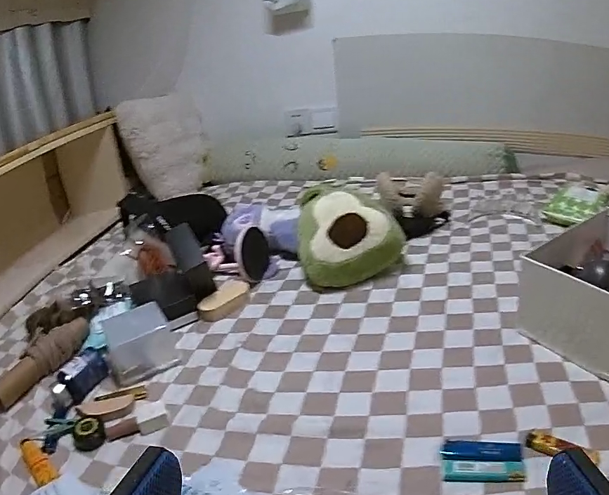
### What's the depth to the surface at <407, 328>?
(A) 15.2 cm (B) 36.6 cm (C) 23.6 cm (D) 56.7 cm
D

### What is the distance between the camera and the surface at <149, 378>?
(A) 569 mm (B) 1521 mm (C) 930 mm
A

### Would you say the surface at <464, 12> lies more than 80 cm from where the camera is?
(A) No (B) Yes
B

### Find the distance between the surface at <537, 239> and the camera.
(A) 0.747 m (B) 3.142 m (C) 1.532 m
A

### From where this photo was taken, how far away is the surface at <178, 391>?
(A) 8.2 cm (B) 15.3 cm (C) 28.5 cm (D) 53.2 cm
D

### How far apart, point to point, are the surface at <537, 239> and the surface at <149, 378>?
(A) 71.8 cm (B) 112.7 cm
A

